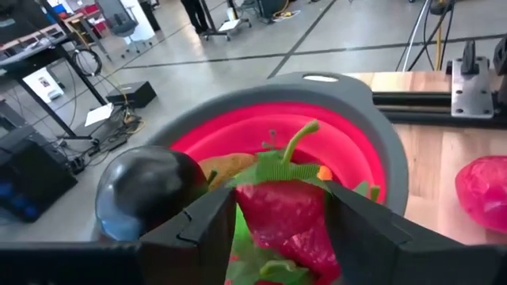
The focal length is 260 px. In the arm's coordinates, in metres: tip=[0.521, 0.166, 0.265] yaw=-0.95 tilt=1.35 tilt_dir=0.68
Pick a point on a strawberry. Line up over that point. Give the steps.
Strawberry: at (282, 214)
Where the gripper would land: (279, 189)
Error right in the image: about 0.001 m
Error up in the image: about -0.018 m
Image right, in the arm's axes = (cos(yaw), sin(yaw)) = (cos(-0.95), sin(-0.95)) = (0.582, -0.813)
Image up, in the arm's axes = (-sin(yaw), cos(yaw)) = (0.813, 0.582)
Move = error right * image right + error up * image up = 0.001 * (0.582, -0.813) + (-0.018) * (0.813, 0.582) = (-0.014, -0.011) m
Goal = tip + move = (0.521, 0.166) + (-0.014, -0.011) = (0.507, 0.155) m
Distance to move = sqrt((-0.014)^2 + (-0.011)^2) = 0.018 m
Lined up before moving (within 0.02 m)? 0.018 < 0.02, so yes
